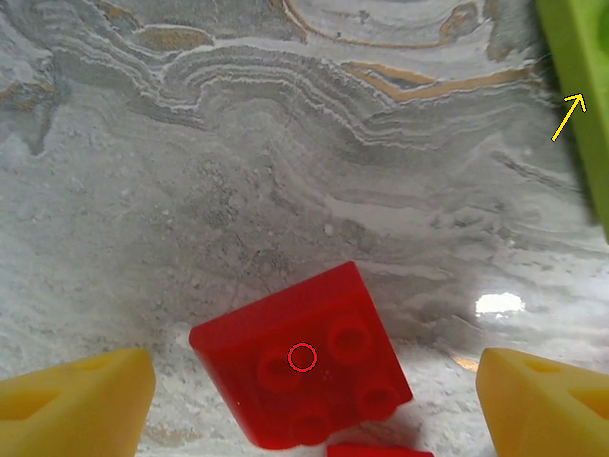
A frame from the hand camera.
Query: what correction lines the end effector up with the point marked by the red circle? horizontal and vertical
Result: 0.003 m to the left, 0.010 m up.
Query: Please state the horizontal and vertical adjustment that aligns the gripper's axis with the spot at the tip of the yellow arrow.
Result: 0.058 m to the right, 0.063 m up.
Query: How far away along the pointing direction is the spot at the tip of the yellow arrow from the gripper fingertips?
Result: ~0.018 m.
